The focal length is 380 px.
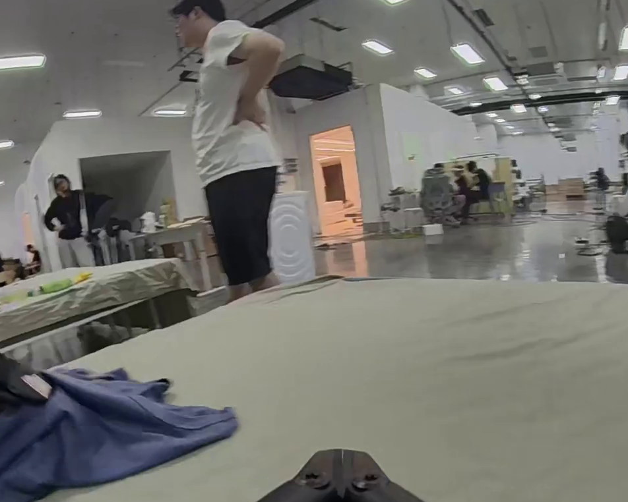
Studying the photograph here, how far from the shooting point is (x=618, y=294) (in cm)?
60.9

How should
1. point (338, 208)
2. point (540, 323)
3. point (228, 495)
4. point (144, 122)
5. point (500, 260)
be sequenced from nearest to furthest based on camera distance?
point (228, 495)
point (540, 323)
point (500, 260)
point (144, 122)
point (338, 208)

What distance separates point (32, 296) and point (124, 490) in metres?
1.454

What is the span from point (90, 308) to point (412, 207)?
609.8 centimetres

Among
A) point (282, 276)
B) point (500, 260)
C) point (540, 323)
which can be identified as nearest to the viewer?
point (540, 323)

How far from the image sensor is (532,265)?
3.067m

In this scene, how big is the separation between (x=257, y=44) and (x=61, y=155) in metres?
6.092

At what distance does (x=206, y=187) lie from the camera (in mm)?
1418

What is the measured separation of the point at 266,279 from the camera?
1452 millimetres

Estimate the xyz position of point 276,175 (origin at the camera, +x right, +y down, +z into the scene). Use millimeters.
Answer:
(-146, -295, 1448)

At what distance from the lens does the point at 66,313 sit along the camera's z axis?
1.312 meters

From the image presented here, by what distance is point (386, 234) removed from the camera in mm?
6894

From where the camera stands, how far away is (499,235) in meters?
4.930

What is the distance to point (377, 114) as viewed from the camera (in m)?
6.895

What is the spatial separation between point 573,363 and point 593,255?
3562mm

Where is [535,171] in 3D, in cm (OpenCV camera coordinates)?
(428.7, -168.7, 646.9)

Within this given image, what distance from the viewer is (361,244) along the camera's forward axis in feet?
19.745

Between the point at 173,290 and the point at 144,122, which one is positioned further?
the point at 144,122

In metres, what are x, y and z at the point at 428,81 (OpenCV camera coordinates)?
(2.359, -3.698, 7.337)

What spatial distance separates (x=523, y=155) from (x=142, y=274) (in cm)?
734.2

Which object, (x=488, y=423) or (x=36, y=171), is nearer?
(x=488, y=423)

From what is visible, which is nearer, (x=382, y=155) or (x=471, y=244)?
(x=471, y=244)

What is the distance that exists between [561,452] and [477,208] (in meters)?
6.931
